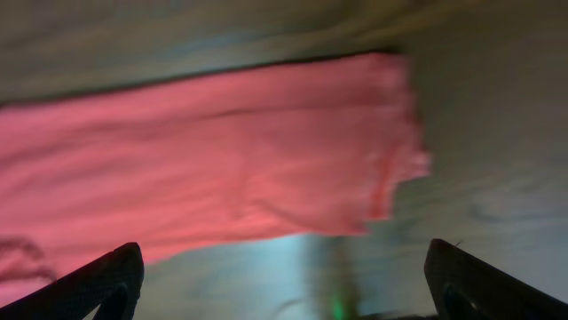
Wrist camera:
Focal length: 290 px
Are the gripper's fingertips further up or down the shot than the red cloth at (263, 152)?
down
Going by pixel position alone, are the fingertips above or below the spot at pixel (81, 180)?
below
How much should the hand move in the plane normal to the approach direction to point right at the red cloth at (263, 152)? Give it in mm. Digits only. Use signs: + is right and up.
[-16, -20]
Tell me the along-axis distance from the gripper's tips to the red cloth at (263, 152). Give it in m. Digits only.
0.140
